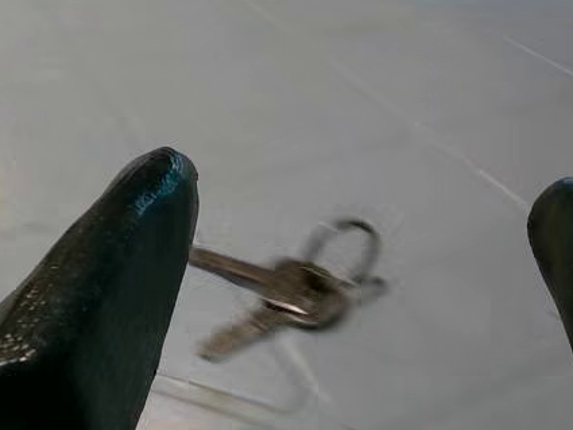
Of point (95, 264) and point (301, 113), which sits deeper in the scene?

I'd go with point (301, 113).

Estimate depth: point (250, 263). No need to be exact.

It's 7 in away.

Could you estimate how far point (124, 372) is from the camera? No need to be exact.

Point (124, 372) sits about 3 in away.

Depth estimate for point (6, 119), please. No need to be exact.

Roughly 9 in.

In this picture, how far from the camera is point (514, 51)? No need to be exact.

Close to 11 in.

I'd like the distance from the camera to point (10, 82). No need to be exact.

Maybe 10 in.

